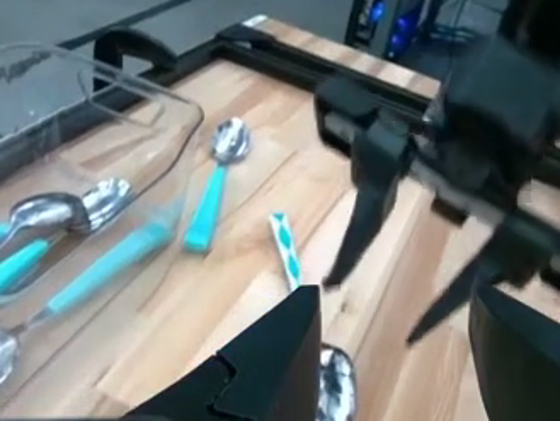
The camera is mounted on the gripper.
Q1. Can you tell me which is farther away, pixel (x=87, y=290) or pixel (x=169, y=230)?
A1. pixel (x=169, y=230)

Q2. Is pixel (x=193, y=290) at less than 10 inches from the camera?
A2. no

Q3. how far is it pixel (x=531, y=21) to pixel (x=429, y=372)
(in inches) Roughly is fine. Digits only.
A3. 10

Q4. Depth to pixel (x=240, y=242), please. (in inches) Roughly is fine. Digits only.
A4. 18

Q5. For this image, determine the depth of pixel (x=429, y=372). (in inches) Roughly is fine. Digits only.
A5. 15

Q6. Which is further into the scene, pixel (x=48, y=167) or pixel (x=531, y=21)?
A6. pixel (x=48, y=167)

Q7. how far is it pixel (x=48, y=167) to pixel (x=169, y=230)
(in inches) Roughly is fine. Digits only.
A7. 5

